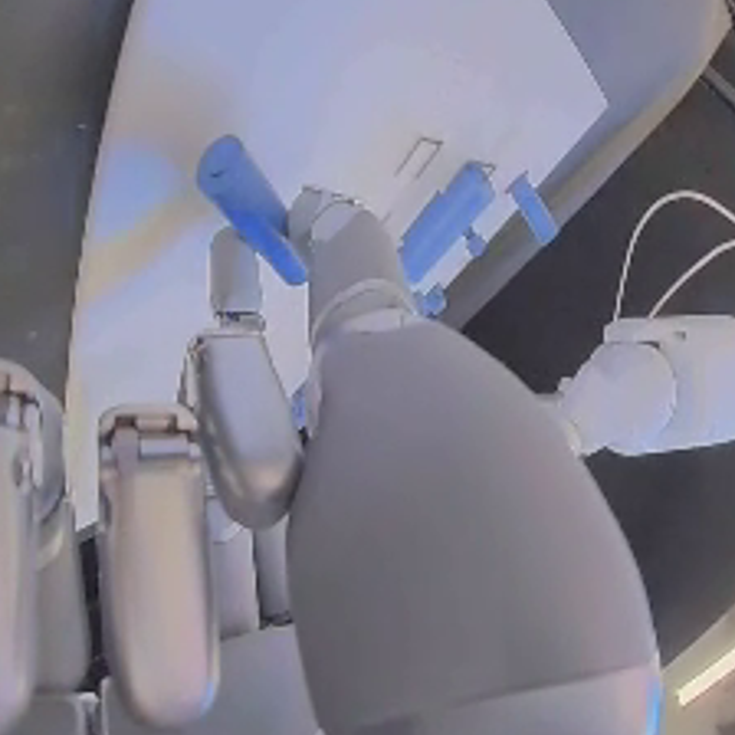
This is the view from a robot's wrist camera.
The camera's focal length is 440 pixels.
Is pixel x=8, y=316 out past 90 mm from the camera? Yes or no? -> Yes.
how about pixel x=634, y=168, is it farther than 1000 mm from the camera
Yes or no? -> No.
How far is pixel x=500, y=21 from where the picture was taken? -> 157 mm.
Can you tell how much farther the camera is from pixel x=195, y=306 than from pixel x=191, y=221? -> 42 mm.
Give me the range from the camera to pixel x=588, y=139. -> 396 mm.
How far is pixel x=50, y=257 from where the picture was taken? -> 112 mm.
